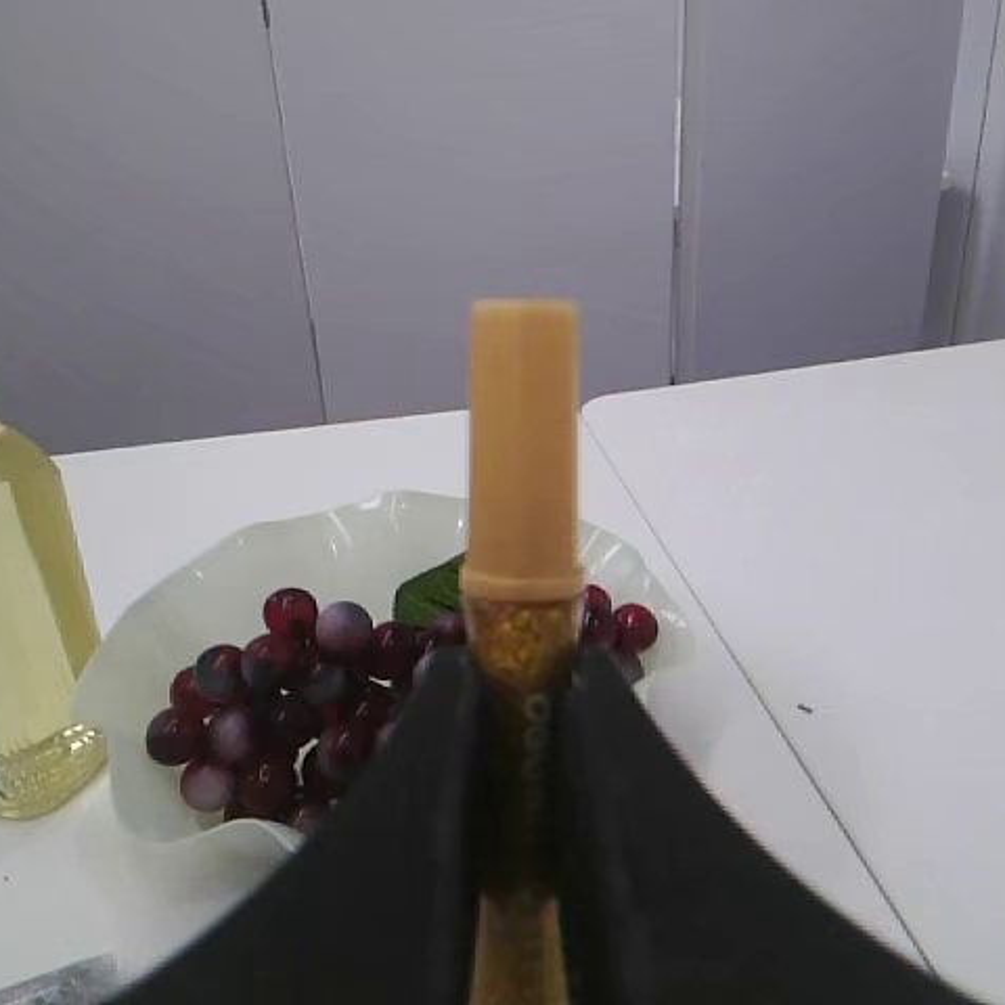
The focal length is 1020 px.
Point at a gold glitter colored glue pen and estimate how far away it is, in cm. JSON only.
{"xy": [524, 576], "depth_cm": 10.5}
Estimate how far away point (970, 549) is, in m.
0.523
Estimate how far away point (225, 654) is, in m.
0.345
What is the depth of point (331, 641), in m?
0.344
